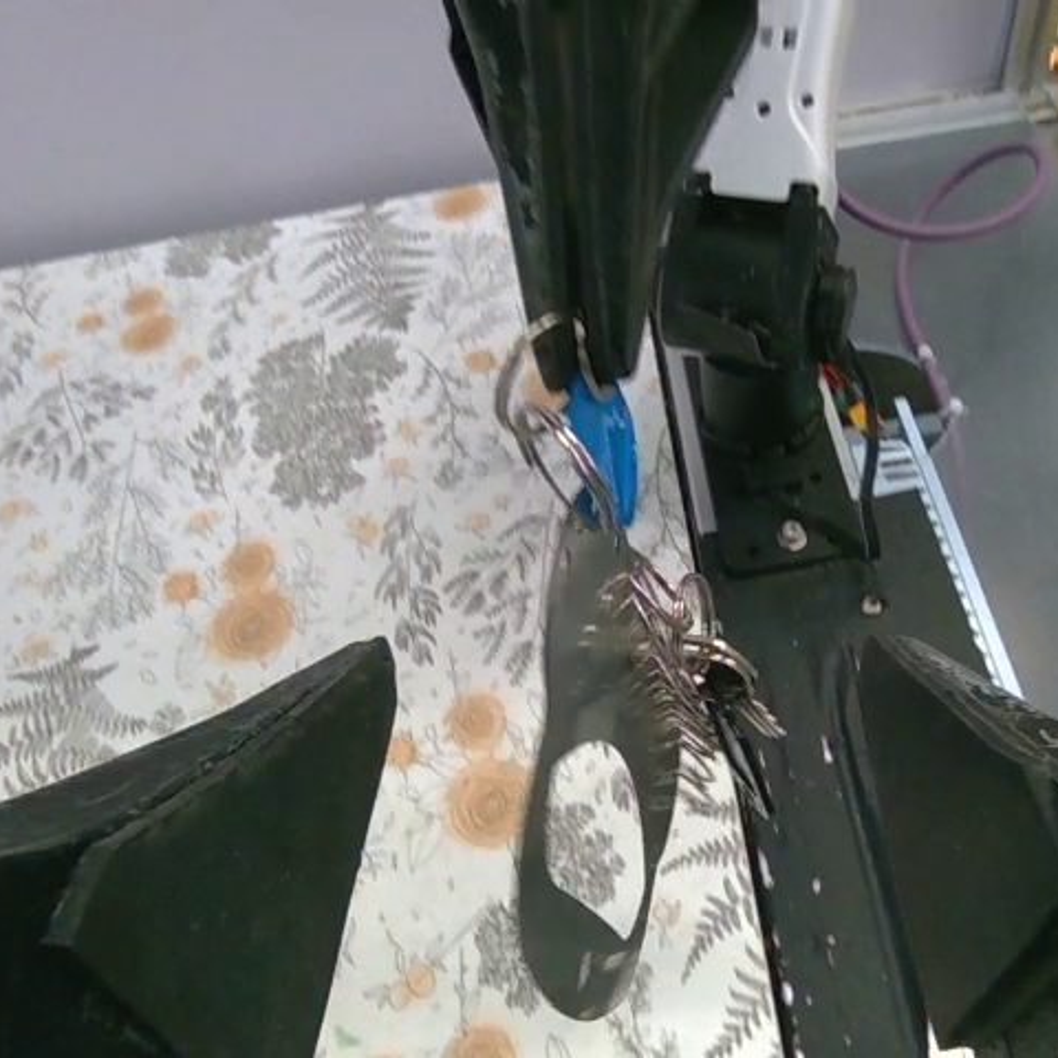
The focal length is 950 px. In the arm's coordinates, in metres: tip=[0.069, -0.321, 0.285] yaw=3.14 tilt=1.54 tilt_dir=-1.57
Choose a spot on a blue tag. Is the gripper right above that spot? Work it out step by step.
Blue tag: at (600, 417)
Going straight down, the gripper lands at: (719, 1024)
Error right in the picture ≈ 0.001 m
Error up in the picture ≈ 0.022 m
Picture right, in the arm's axes = (cos(yaw), sin(yaw)) = (cos(3.14), sin(3.14)) = (-1.000, 0.002)
Picture up, in the arm's axes = (-sin(yaw), cos(yaw)) = (-0.002, -1.000)
Move = error right · picture right + error up · picture up = 0.001 · (-1.000, 0.002) + 0.022 · (-0.002, -1.000) = (-0.001, -0.022) m
Target = tip + move = (0.069, -0.321) + (-0.001, -0.022) = (0.068, -0.343) m
Length of the move = √((-0.001)² + (-0.022)²) = 0.022 m
Lined up (within 0.02 m)? 0.022 ≥ 0.02, so no
